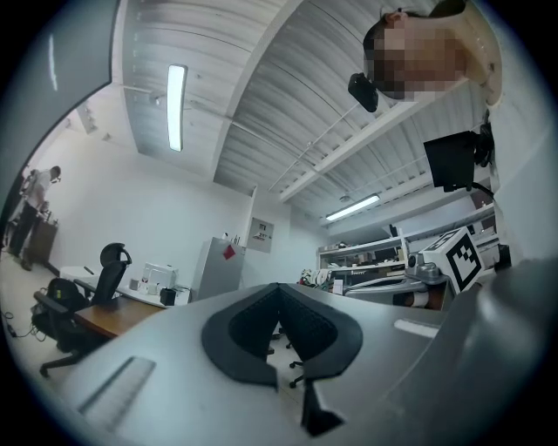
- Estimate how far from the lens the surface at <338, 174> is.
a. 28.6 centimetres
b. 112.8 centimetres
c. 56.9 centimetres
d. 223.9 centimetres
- d. 223.9 centimetres
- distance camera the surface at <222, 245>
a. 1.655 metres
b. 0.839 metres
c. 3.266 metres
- a. 1.655 metres
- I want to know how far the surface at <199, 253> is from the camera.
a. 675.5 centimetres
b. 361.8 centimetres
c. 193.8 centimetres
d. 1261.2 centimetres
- c. 193.8 centimetres
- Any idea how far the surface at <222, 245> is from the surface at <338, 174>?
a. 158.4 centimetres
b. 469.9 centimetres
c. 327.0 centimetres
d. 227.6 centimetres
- d. 227.6 centimetres
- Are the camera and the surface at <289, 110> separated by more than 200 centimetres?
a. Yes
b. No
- b. No
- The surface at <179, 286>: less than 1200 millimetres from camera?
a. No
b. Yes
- a. No
